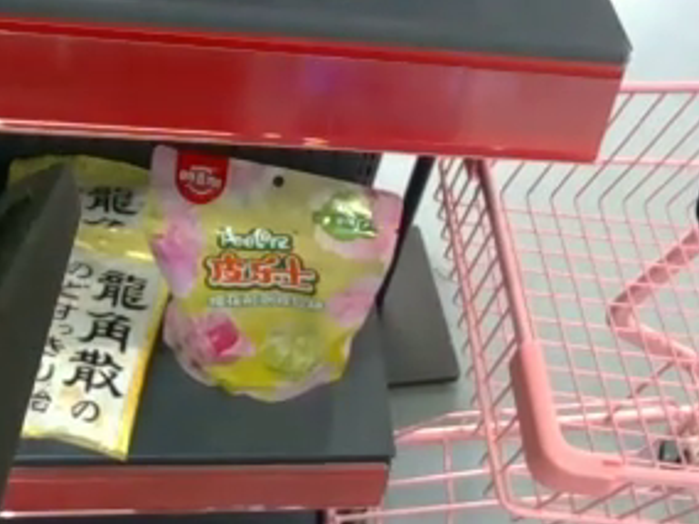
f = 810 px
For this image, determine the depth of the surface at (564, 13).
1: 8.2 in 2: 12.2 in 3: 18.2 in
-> 2
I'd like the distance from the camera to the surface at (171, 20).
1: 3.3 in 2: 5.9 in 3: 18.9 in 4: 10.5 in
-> 4
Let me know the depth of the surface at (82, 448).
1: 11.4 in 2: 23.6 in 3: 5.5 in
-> 2
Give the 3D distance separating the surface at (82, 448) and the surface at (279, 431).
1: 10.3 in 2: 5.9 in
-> 2
